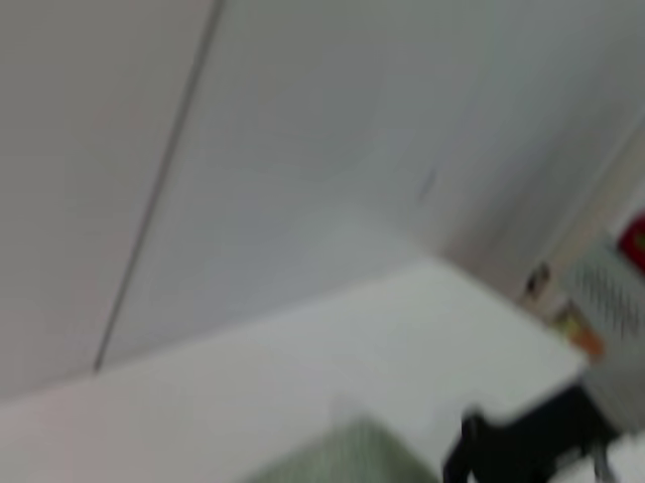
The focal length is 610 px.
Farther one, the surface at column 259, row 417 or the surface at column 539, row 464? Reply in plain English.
The surface at column 259, row 417 is deeper.
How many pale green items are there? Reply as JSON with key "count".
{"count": 1}
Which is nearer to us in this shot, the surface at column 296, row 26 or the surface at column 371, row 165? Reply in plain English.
The surface at column 296, row 26.
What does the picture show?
A blurry, tilted view of a white surface against pale panels, with a pale green item at the bottom, a black gripper-like part at the lower right and some colourful items at the right edge.
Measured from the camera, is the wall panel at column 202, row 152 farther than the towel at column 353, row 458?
no
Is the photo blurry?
Yes, the photo is blurry.
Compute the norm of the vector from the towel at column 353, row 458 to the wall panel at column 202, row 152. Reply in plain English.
It's about 25.4 cm.
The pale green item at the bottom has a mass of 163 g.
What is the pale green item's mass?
163 g
